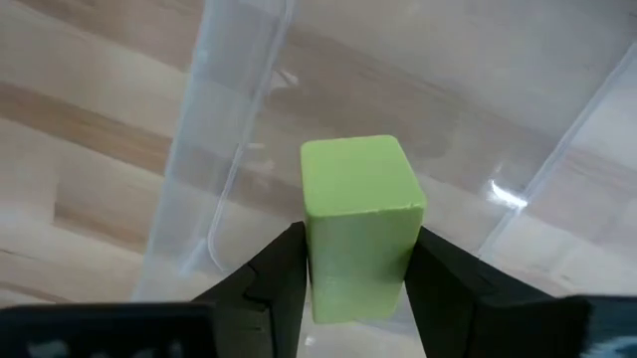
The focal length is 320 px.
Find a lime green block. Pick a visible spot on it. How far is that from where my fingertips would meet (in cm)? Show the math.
Where the fingertips would meet: at (356, 234), depth ~ 10.9 cm
Lime green block: at (365, 203), depth ~ 7.8 cm
Ahead = object depth - fingertip depth = 7.8 - 10.9 = -3.1 cm
Right of the fingertips ~ -0.1 cm
Down from the fingertips ~ -1.3 cm
Total distance = sqrt(ahead**2 + right**2 + down**2) = sqrt((-3.1)**2 + (-0.1)**2 + (-1.3)**2) = 3.4 cm
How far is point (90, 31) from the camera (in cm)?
11.4
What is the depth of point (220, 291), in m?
0.06
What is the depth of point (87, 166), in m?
0.14
